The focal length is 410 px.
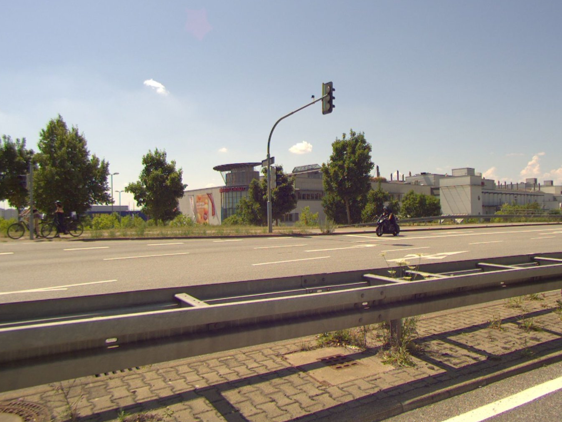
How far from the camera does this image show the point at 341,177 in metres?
33.9

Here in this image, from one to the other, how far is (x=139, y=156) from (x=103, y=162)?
22.8 ft

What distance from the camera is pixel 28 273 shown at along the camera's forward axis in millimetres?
8344

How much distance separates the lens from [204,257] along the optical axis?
36.5 feet

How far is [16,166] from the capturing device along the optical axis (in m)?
35.4

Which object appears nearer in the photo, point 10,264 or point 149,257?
point 10,264

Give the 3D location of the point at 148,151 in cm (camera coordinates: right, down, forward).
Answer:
(-1234, -533, 3778)

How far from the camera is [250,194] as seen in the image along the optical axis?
4064 cm

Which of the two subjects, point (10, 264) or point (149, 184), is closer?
point (10, 264)

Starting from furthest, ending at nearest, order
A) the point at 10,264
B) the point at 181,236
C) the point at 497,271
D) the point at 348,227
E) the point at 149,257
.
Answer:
1. the point at 348,227
2. the point at 181,236
3. the point at 149,257
4. the point at 10,264
5. the point at 497,271

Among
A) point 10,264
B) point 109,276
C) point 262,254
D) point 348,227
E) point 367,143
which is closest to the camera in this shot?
point 109,276

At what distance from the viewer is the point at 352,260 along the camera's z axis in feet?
35.3

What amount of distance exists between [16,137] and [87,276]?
113ft

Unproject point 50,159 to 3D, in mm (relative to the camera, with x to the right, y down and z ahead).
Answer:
(-16599, -3571, 29192)

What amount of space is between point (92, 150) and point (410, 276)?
3216cm

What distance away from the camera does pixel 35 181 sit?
95.7 feet

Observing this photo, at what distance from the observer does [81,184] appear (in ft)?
95.4

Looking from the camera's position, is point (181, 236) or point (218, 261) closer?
point (218, 261)

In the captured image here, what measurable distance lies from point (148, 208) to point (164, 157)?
486 centimetres

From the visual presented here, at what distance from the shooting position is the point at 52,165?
28718mm

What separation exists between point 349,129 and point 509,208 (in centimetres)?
2386

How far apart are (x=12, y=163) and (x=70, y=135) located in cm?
908

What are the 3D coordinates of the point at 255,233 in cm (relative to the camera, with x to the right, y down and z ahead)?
(-128, 107, 2033)
